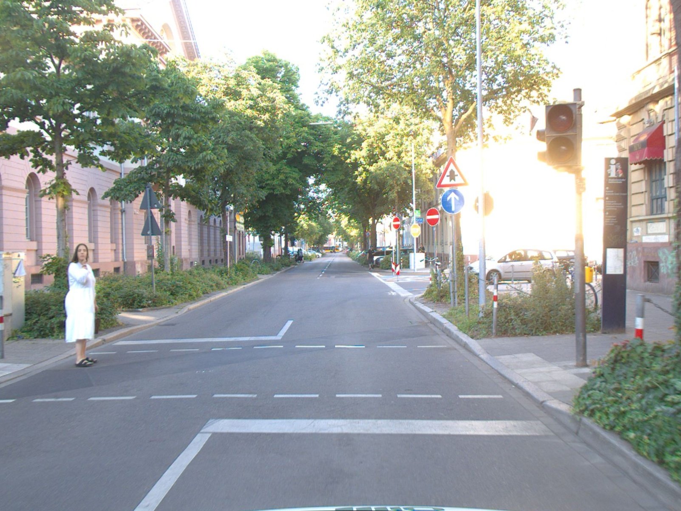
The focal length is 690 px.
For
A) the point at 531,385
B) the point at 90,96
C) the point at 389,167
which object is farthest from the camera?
the point at 389,167

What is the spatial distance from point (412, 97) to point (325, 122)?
28553 mm

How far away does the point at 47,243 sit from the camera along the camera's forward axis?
2689 centimetres

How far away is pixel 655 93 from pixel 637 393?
14.7 m

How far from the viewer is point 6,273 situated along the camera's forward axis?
40.6ft

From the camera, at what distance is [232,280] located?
1272 inches

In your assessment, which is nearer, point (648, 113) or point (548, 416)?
point (548, 416)

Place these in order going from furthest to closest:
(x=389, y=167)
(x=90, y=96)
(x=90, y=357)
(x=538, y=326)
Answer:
1. (x=389, y=167)
2. (x=90, y=96)
3. (x=538, y=326)
4. (x=90, y=357)

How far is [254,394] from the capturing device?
24.9 ft

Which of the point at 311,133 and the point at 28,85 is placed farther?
the point at 311,133

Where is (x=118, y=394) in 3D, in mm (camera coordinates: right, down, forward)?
(-2472, 1482, 7723)

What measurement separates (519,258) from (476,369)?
22.9 metres

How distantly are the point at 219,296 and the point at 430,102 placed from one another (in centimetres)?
1003

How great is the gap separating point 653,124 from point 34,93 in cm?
1528

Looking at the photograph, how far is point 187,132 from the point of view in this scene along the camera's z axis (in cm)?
2209

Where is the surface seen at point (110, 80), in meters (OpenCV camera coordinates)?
(-4.64, -3.37, 13.96)

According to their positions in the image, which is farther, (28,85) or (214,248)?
(214,248)

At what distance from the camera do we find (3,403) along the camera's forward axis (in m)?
7.45

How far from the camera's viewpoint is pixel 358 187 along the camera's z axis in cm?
5898

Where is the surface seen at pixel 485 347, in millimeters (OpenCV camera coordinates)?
(2296, 1382, 10859)

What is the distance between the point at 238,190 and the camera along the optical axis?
33559 mm

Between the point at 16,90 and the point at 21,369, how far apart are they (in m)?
5.83

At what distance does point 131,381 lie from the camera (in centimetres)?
872
